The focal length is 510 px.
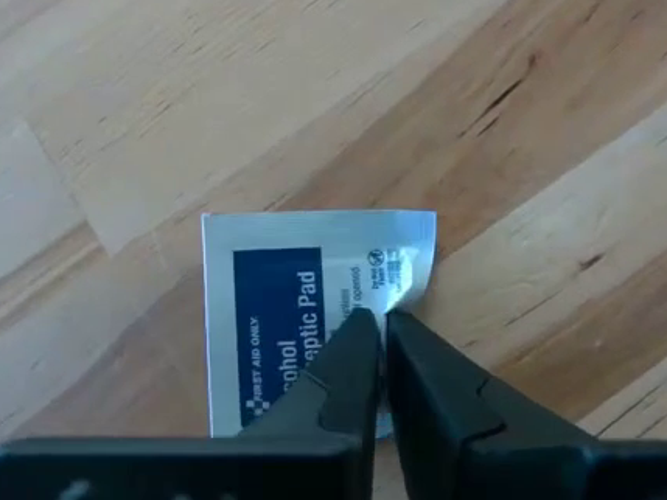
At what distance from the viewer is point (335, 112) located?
0.110m

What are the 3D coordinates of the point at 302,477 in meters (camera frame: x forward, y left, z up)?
(0.035, 0.002, -0.016)

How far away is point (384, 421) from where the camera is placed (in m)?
0.098

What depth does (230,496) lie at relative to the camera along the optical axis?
35 millimetres

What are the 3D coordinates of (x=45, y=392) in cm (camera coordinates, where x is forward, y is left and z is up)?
(10.9, 6.2, -3.1)

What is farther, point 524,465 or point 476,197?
point 476,197

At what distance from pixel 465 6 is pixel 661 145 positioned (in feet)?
0.166

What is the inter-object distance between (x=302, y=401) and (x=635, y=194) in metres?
0.082

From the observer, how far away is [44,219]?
0.113 m

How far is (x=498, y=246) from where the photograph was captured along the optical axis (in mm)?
104

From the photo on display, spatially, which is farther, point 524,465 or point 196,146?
point 196,146

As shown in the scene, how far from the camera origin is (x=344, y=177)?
0.108 metres

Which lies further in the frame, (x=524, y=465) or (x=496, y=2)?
(x=496, y=2)

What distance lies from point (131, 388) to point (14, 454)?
0.257ft

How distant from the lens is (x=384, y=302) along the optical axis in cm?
10.2

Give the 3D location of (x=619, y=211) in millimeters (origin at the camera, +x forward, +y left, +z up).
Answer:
(102, -59, 8)

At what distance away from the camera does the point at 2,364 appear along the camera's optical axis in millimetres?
111

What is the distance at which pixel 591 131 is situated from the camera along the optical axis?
10.4cm

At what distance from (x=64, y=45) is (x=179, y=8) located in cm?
2.8

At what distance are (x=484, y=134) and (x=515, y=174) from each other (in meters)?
0.011
